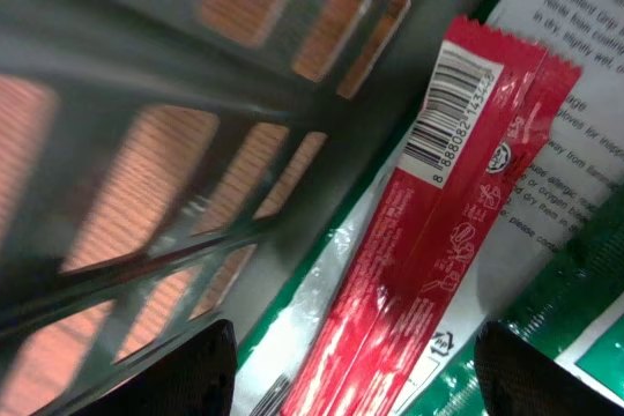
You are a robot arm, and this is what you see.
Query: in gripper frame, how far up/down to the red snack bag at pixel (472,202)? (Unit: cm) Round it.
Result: 3 cm up
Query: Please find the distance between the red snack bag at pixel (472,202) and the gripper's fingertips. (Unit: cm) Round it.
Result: 5 cm
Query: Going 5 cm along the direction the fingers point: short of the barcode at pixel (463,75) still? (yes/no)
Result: No
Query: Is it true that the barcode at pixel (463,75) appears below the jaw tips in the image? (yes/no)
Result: No
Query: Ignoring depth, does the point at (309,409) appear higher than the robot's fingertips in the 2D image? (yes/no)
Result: No
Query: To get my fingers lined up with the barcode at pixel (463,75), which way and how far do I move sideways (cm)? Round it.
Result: 3 cm to the right
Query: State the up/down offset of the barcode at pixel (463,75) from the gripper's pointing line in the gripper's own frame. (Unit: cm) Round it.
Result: 6 cm up
